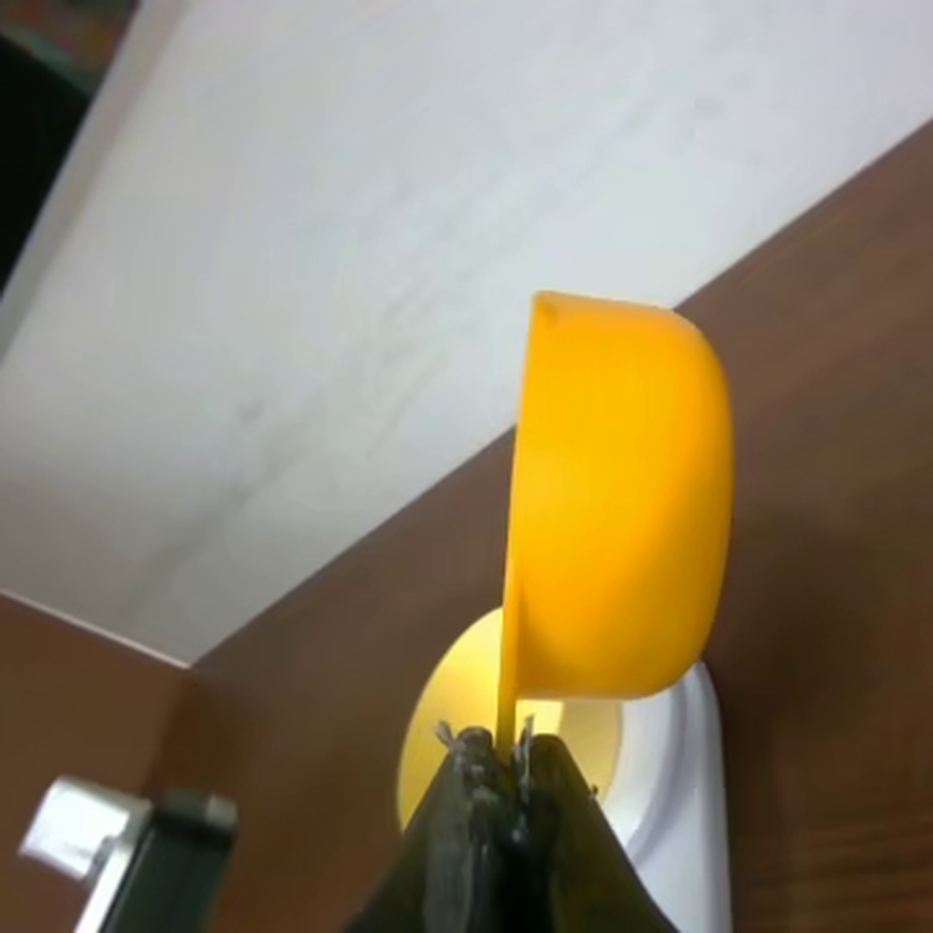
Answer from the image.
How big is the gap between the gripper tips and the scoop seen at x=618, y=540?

3.0 centimeters

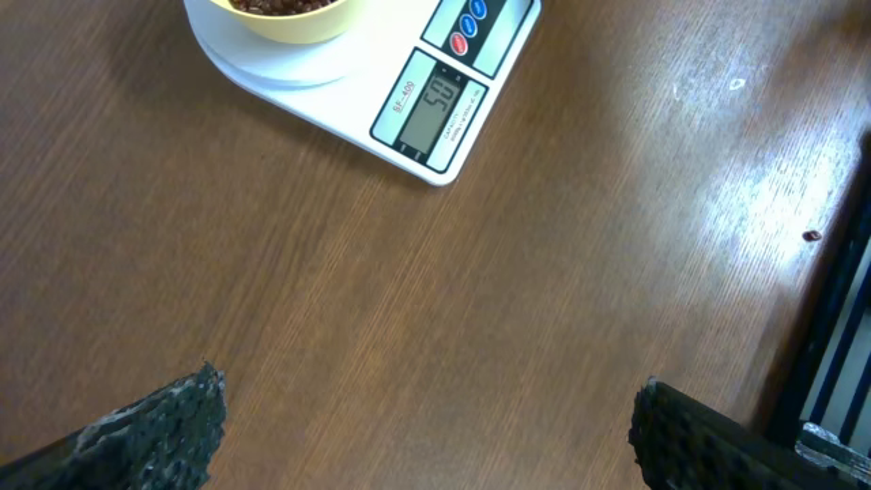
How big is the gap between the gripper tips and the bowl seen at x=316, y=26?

22.1 centimeters

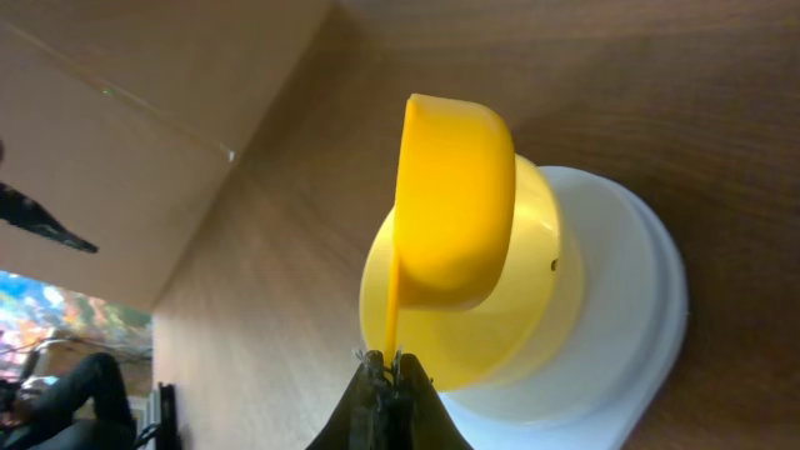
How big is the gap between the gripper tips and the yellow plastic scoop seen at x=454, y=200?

4.8 centimeters

